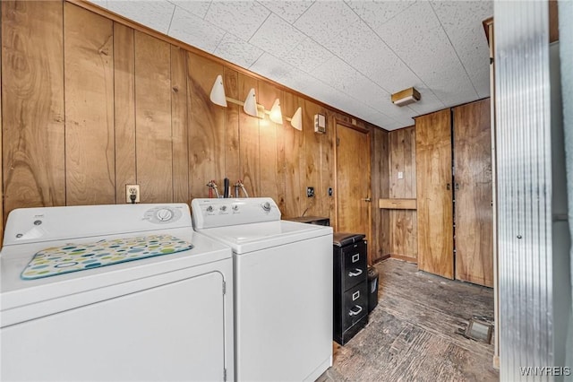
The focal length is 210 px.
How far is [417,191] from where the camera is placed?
9.91 feet

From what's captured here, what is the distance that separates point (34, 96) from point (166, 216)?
2.88 feet

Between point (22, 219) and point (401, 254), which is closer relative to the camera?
point (22, 219)

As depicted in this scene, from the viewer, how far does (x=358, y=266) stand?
1.76m

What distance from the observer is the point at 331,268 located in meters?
1.35

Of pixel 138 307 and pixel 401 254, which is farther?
pixel 401 254

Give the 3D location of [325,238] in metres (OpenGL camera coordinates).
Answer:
(0.24, -0.30, -1.30)

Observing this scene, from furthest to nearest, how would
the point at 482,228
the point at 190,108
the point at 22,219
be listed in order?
the point at 482,228 → the point at 190,108 → the point at 22,219

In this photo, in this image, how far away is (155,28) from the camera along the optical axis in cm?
139

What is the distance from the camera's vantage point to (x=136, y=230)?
3.72ft

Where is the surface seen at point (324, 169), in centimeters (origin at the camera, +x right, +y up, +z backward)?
(47, 27, -262)

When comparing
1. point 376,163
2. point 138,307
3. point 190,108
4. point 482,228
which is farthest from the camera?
point 376,163

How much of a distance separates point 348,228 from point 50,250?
110 inches

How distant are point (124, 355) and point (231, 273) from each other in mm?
396

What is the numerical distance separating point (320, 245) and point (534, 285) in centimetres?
85

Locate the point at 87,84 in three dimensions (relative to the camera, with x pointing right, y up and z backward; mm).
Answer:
(-1140, 607, -1211)

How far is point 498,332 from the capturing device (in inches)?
52.5

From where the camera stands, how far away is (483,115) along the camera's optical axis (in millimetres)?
2512

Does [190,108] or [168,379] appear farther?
[190,108]

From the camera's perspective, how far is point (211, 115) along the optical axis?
166 centimetres

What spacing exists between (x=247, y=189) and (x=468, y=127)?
283cm

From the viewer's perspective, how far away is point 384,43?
1521 millimetres

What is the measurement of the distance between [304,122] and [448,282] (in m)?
2.66
